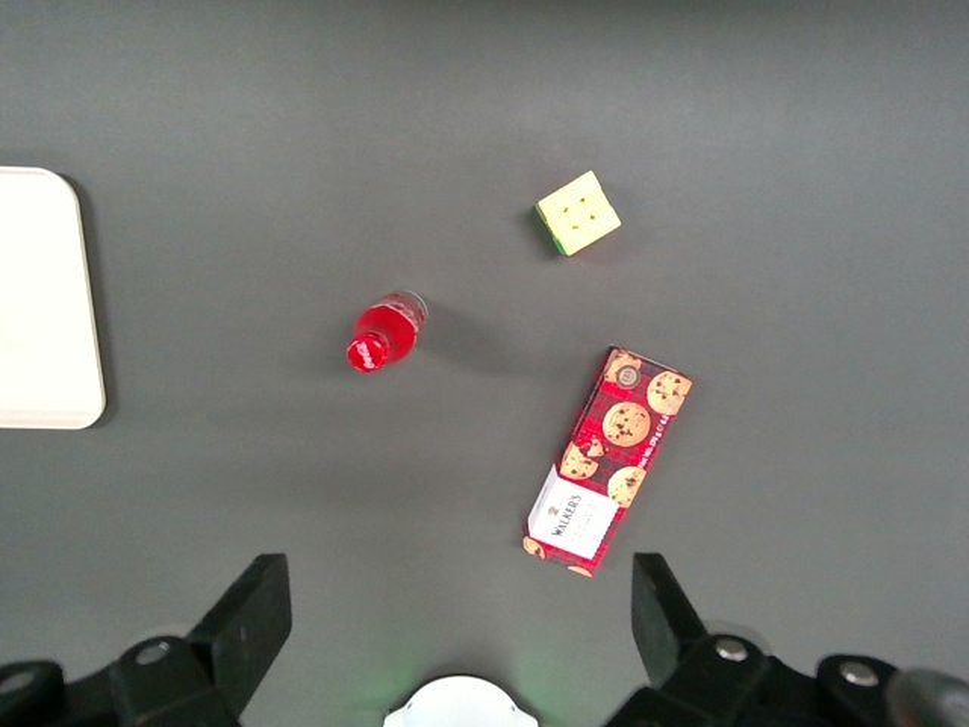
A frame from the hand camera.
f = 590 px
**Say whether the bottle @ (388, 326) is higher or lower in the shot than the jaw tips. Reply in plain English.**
In the shot, the bottle @ (388, 326) appears higher than the jaw tips.

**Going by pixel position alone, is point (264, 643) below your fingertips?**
Yes.

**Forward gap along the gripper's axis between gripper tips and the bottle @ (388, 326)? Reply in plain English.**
0.32 meters.

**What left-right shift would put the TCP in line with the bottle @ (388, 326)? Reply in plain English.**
Roughly 0.08 meters left for the bottle @ (388, 326).

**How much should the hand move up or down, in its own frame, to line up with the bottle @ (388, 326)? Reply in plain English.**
You'd move 0.04 meters up.

